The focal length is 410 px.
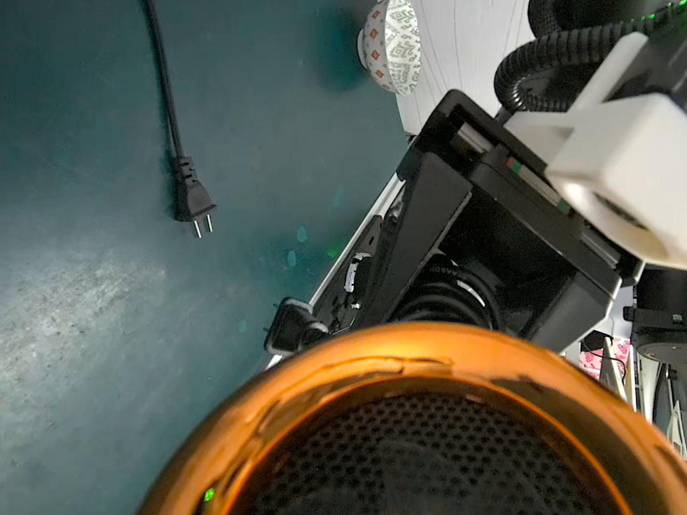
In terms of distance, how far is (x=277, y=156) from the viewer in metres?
0.423

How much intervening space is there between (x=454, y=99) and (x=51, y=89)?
0.784ft

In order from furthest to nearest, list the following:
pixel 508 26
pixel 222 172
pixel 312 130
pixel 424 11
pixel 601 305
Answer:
pixel 424 11 > pixel 508 26 > pixel 312 130 > pixel 222 172 > pixel 601 305

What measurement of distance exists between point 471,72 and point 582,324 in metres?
0.584

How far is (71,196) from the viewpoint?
0.919 ft

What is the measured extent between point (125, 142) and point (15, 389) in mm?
147

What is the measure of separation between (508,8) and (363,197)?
12.88 inches

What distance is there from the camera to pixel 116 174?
11.82 inches

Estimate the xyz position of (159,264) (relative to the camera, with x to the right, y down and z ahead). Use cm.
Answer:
(-12.9, 0.3, 33.5)

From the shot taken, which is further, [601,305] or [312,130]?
[312,130]

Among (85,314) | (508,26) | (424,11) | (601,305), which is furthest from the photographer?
(424,11)

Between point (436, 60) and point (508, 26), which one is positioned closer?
point (508, 26)

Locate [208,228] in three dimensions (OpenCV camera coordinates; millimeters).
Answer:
(-105, -23, 363)

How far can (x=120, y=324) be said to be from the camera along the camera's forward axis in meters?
0.315

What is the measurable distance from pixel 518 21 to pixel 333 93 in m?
0.297

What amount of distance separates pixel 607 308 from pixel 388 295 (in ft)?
0.252

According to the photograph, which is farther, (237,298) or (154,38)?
(237,298)

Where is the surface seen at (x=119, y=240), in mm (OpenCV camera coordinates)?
(-143, -12, 308)

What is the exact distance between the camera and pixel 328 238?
51.8 cm

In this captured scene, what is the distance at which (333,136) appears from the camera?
502 millimetres

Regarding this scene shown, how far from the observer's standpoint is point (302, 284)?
0.483 metres

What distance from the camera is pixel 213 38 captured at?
347 mm

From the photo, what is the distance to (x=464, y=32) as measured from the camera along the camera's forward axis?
58.8 cm
